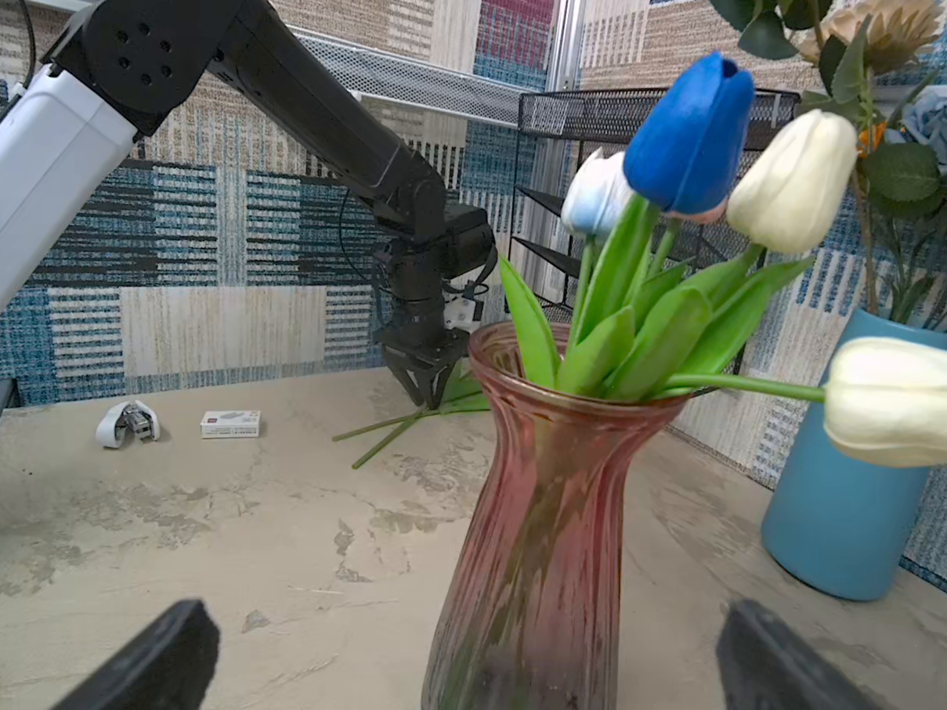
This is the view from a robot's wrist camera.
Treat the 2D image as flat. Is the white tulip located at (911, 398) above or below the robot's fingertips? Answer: Above
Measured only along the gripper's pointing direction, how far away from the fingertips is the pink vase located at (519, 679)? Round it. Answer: Roughly 9 cm
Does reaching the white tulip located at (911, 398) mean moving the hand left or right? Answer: Right
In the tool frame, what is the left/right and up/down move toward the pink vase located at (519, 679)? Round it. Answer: Right: 3 cm; down: 16 cm
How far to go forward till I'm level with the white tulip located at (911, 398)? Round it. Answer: Roughly 6 cm
